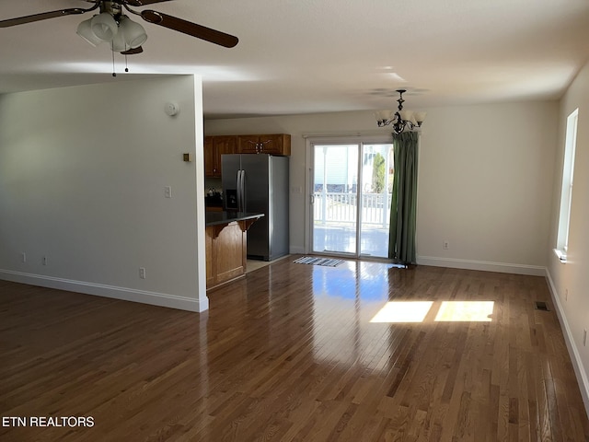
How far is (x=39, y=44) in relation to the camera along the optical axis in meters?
3.21

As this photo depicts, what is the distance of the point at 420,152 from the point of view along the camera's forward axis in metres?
6.67

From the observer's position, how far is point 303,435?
94.6 inches

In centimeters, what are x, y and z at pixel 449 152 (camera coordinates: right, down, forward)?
(226, -100, 649)

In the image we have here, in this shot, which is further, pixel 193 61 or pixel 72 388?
pixel 193 61

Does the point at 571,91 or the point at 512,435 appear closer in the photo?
the point at 512,435

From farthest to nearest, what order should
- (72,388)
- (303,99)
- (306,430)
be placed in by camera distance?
(303,99) → (72,388) → (306,430)

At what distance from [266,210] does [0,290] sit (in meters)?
3.65

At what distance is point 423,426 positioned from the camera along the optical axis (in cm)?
249

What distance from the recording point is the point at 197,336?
3.85m

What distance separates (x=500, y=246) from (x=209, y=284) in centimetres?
408

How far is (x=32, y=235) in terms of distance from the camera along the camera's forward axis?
554 cm

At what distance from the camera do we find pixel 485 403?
274cm

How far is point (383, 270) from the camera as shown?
255 inches

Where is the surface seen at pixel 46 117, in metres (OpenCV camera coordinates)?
(-2.91, -1.21, 5.22)

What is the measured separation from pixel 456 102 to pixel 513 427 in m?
4.62

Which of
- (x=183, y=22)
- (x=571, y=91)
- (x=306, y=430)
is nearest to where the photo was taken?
(x=183, y=22)

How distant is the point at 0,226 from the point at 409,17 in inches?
225

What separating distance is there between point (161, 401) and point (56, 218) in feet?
11.3

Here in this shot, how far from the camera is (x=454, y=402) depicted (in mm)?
2748

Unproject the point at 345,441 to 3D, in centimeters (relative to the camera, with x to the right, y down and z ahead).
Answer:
(27, 116, 234)

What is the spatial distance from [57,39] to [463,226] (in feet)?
18.1

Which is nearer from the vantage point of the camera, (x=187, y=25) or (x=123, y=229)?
(x=187, y=25)
